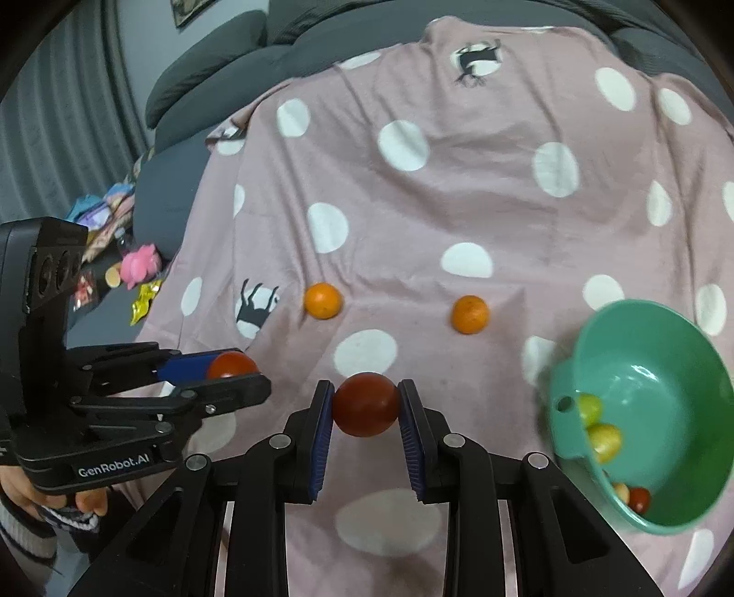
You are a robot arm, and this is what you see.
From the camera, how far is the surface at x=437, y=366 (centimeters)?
approx. 26.6 cm

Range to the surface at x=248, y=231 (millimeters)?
approx. 371 mm

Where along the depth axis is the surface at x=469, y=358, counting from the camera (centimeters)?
approx. 26.3 cm

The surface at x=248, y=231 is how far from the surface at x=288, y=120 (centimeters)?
approx. 18.7 cm

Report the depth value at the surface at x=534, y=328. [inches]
approx. 9.2 in

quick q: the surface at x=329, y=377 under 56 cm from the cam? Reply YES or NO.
YES

